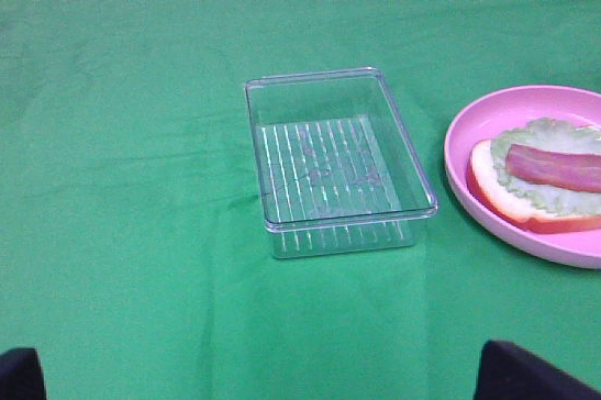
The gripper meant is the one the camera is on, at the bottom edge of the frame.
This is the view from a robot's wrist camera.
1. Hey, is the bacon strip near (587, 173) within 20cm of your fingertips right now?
no
